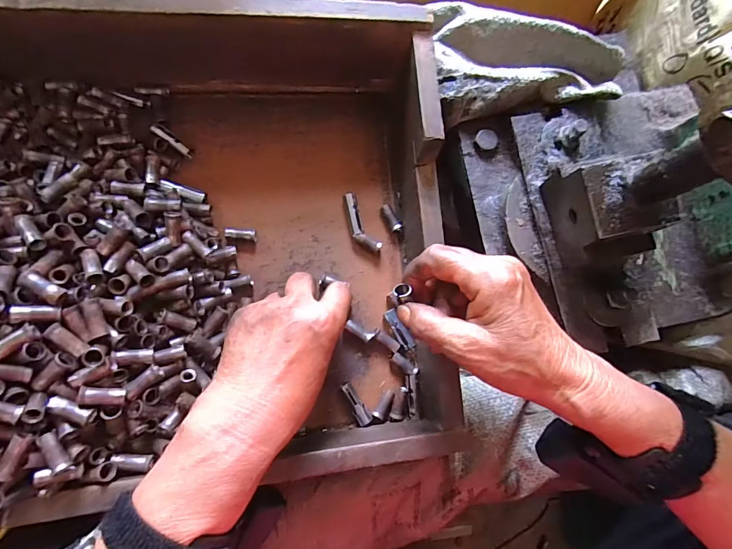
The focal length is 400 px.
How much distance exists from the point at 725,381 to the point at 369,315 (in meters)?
0.31

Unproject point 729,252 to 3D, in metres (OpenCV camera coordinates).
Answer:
(0.286, -0.017, 0.316)

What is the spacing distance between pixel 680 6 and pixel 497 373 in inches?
16.41

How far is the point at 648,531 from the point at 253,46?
21.68 inches

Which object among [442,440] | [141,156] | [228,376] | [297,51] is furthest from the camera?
[297,51]

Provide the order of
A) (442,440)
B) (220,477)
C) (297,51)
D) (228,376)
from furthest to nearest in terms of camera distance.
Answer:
(297,51) > (442,440) > (228,376) > (220,477)

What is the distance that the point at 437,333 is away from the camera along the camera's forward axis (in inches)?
9.81

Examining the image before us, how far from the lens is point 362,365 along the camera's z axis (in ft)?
1.13

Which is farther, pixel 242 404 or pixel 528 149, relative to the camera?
pixel 528 149

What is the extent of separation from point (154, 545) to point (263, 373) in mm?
104

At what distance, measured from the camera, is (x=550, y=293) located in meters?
0.32

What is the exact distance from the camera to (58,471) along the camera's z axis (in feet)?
0.79

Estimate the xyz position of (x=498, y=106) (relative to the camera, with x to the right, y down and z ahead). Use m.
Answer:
(0.111, -0.141, 0.335)

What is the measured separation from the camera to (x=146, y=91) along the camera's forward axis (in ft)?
1.11

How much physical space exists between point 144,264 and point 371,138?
22.2 cm

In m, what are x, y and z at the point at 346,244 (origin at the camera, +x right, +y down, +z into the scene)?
(-0.017, -0.026, 0.358)

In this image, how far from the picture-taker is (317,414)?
0.33m

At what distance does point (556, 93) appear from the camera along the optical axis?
340 mm

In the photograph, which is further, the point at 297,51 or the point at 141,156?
the point at 297,51

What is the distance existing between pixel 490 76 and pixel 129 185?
0.986ft

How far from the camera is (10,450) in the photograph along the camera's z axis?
230 mm

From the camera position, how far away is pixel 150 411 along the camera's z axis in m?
0.27
